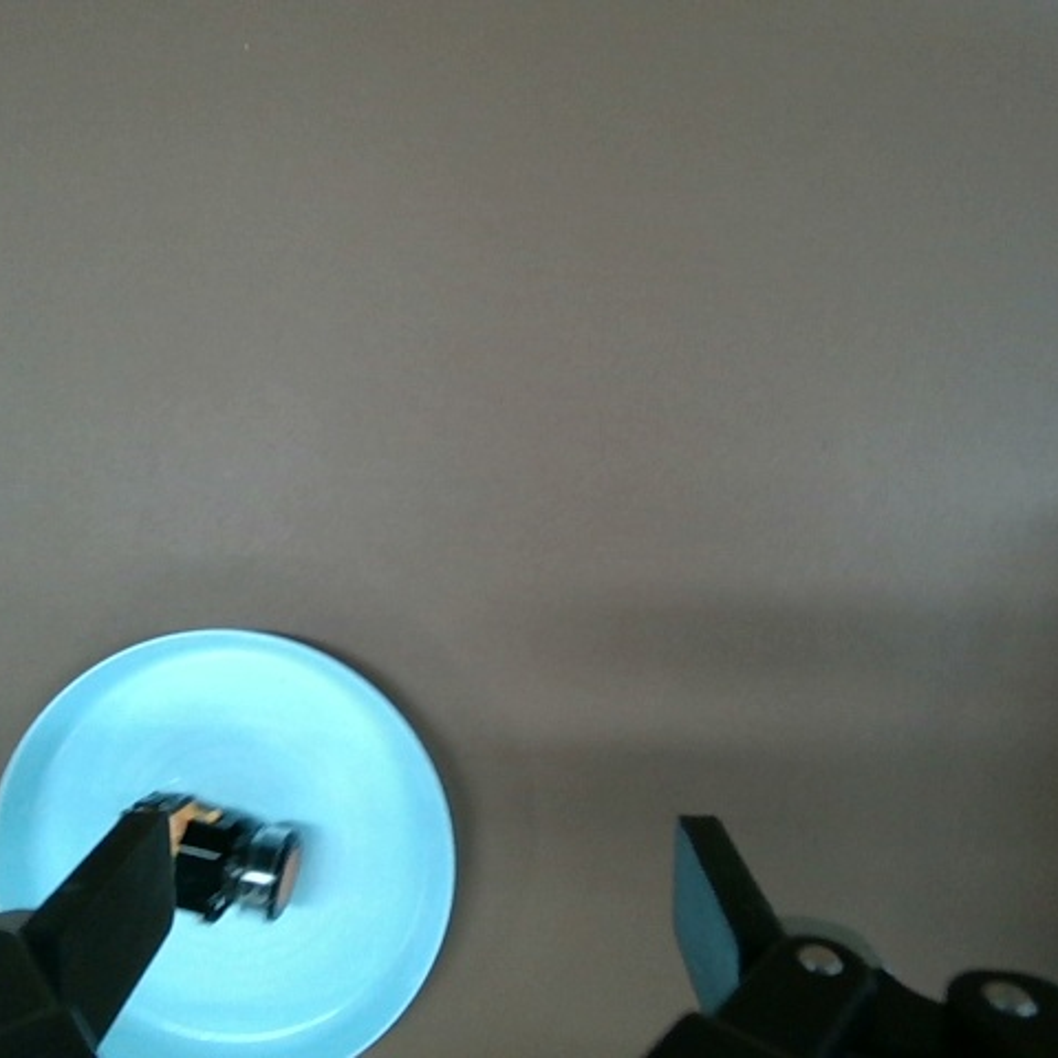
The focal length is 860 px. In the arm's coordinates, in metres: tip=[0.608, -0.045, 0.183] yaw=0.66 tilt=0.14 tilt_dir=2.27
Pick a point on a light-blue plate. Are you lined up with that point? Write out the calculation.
Light-blue plate: at (252, 721)
Where the gripper would land: (456, 713)
Gap right in the picture ~ -0.084 m
Gap up in the picture ~ -0.002 m
Picture right, in the arm's axes = (cos(yaw), sin(yaw)) = (cos(0.66), sin(0.66)) = (0.790, 0.613)
Picture up, in the arm's axes = (-sin(yaw), cos(yaw)) = (-0.613, 0.790)
Move = gap right * picture right + gap up * picture up = -0.084 * (0.790, 0.613) + (-0.002) * (-0.613, 0.790) = (-0.065, -0.053) m
Goal = tip + move = (0.608, -0.045) + (-0.065, -0.053) = (0.543, -0.098) m
Length of the move = sqrt((-0.065)**2 + (-0.053)**2) = 0.084 m
Lined up (within 0.02 m)? 0.084 >= 0.02, so no
